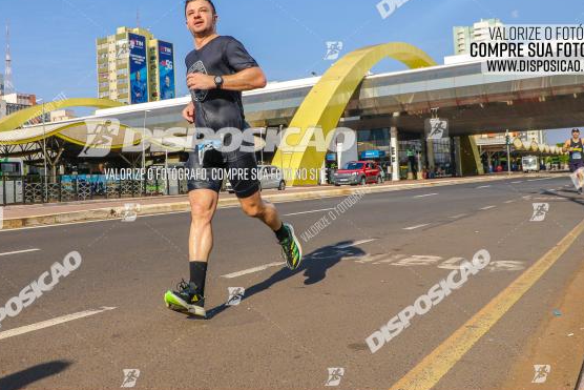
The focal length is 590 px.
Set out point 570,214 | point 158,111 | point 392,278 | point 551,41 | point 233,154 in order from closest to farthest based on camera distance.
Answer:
point 233,154
point 392,278
point 570,214
point 551,41
point 158,111

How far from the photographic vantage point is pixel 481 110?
5295 cm

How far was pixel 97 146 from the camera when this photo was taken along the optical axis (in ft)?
137

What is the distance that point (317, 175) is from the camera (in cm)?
5067

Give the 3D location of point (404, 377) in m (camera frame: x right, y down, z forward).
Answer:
(0.56, 0.92, 3.13)

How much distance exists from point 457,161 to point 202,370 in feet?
268

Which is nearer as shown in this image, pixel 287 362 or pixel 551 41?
pixel 287 362

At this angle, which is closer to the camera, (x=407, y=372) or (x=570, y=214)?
(x=407, y=372)

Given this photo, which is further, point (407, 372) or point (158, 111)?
point (158, 111)

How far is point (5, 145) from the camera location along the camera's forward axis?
3694 centimetres

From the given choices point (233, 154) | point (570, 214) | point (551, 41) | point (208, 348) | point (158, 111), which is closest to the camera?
point (208, 348)

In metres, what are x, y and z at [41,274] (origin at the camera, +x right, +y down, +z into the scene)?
(-2.60, 0.83, 5.95)

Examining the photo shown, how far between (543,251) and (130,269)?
17.4 ft

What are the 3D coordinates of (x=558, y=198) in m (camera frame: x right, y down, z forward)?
(8.63, 0.06, 20.34)

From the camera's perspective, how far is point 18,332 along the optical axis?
371 centimetres

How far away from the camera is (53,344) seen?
3466mm

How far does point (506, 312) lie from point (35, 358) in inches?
133

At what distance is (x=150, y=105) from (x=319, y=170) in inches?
1261

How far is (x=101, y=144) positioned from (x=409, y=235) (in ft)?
118

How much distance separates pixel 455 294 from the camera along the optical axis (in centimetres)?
529

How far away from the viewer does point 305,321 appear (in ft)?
13.9

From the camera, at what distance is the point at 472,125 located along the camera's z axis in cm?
6470

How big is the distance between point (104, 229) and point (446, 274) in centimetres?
770
